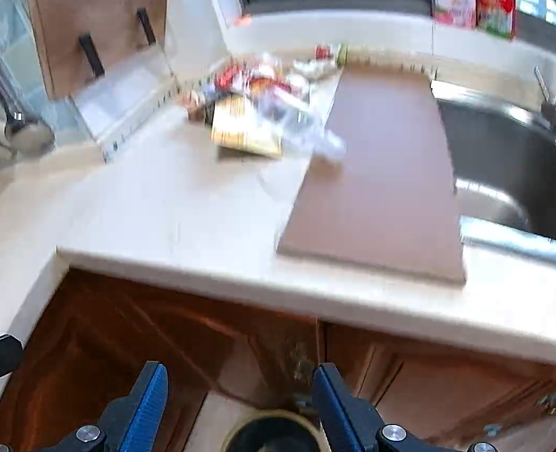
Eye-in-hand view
Prompt: Give an estimate of the distance between the surface at [460, 368] and the surface at [21, 118].
Response: 824 millimetres.

Prompt: Give an estimate of the distance between the surface at [109, 101] and the surface at [490, 255].
Response: 624 millimetres.

Prompt: Give an estimate of the distance between the surface at [467, 361] and the surface at [34, 438].
Response: 657 millimetres.

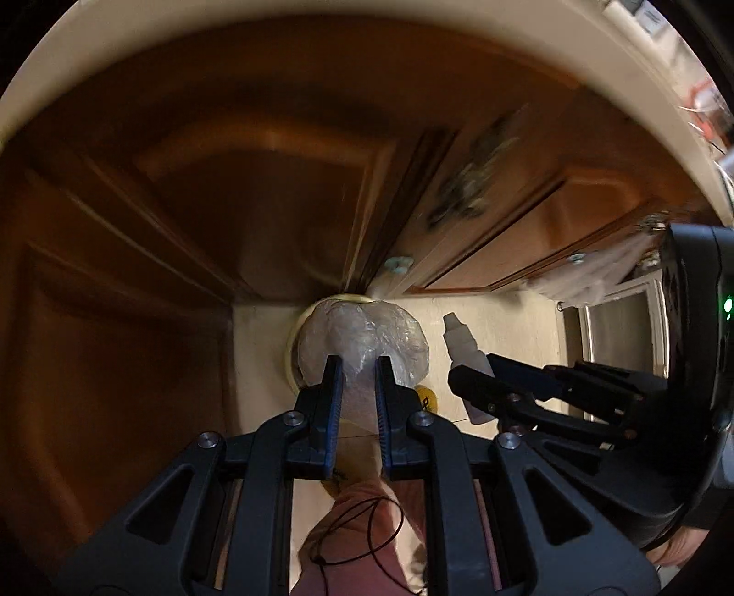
Prompt: Give an estimate of the distance between the surface at [258, 205] and the surface at [437, 153].
Response: 164 millimetres.

Prompt: Give an estimate of the distance between the surface at [349, 99] and the surface at [320, 106].
Response: 17 millimetres.

Prompt: Give an estimate of the distance between the surface at [314, 474] and the surface at [379, 224].
Response: 269 millimetres.

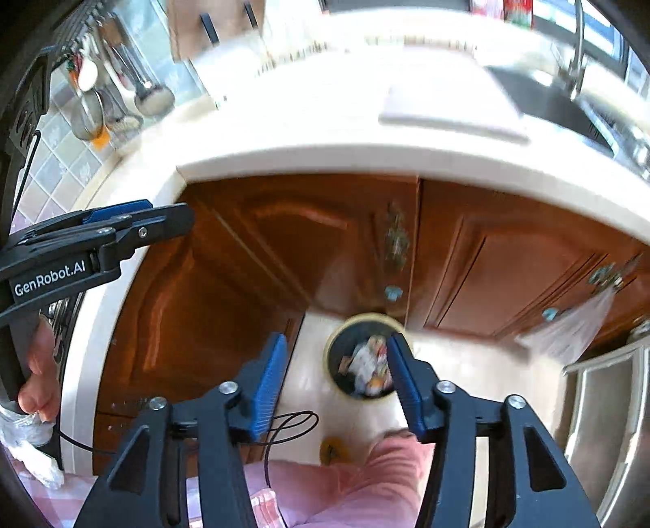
Prompt: Give an estimate of the distance between the surface at [202, 167] and the surface at [415, 391].
Response: 393 millimetres.

Prompt: Give an estimate of the distance between the surface at [354, 218] and the surface at [268, 105].
Response: 250 millimetres.

Prompt: Give an estimate of the distance between the surface at [321, 309] and the surface at [229, 366].
Response: 452 millimetres.

